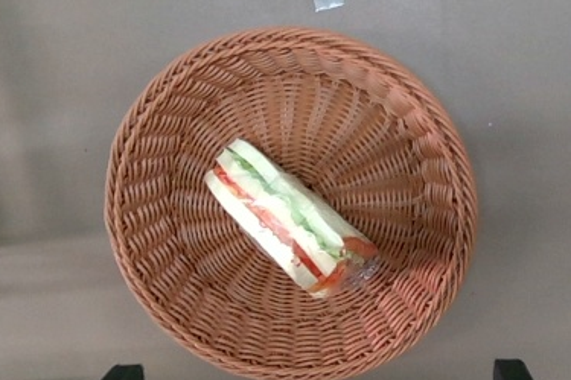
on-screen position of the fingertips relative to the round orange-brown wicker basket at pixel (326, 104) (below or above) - Below
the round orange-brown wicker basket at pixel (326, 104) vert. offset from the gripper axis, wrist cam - Up by 3.8 cm
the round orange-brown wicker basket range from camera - 49.5 cm
